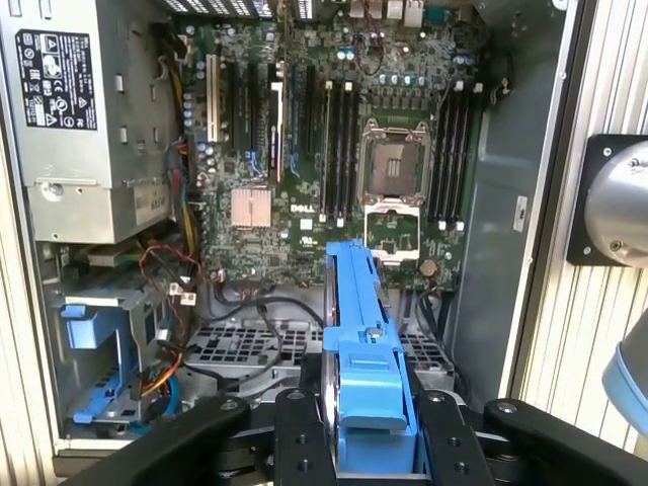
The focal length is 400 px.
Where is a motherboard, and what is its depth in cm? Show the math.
Location: (331, 129)
Edge pixels: (186, 136), (475, 146)
Span in the image = √((475 − 186)² + (146 − 136)²) = 289 px
Physical span ≈ 32.3 cm
Distance from the camera = focal length × physical span / span in the image = 400 × 32.3 / 289 = 44.7 cm
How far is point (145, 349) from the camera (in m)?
0.375
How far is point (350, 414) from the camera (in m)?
0.102
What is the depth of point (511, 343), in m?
0.355
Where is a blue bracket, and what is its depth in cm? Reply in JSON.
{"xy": [377, 437], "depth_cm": 10.4}
